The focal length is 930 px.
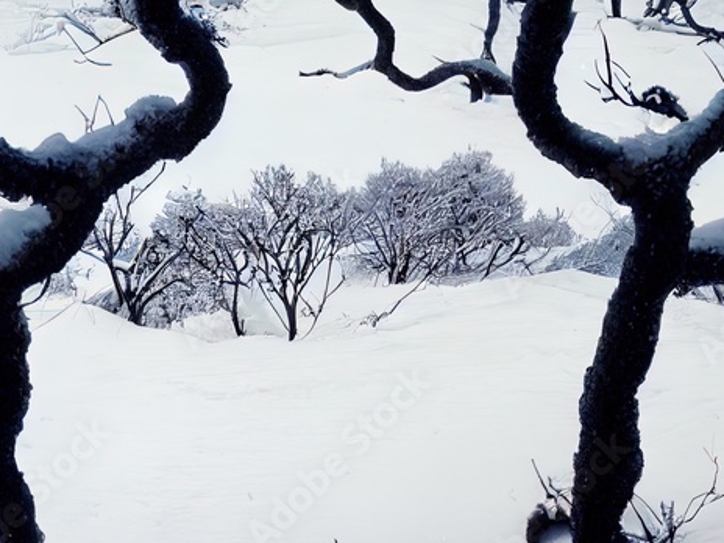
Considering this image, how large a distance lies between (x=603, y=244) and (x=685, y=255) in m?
8.53

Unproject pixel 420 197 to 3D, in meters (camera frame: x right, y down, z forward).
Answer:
(0.74, -0.93, 11.60)

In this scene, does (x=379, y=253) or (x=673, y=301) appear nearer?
(x=673, y=301)

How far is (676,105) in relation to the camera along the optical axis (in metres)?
4.03

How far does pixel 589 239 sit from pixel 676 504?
8106mm

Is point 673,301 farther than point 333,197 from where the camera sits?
No

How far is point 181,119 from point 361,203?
27.3 ft

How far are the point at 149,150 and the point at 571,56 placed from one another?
1319 centimetres

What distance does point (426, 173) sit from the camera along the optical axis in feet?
39.1

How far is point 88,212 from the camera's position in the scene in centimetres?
312

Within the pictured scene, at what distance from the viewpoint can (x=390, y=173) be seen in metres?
12.0

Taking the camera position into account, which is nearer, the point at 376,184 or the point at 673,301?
the point at 673,301

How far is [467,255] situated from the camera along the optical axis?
1182 cm

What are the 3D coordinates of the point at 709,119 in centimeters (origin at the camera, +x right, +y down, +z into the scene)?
(126, -55, 330)

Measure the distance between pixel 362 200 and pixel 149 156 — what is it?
27.6 feet

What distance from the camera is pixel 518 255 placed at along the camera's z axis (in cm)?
1205

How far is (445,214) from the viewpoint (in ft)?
38.0

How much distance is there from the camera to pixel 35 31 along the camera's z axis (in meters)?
12.0

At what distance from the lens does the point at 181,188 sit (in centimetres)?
1117

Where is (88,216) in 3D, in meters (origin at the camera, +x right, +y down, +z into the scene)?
(-0.90, -0.19, 3.13)

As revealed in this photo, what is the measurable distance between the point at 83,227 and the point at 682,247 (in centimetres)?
209
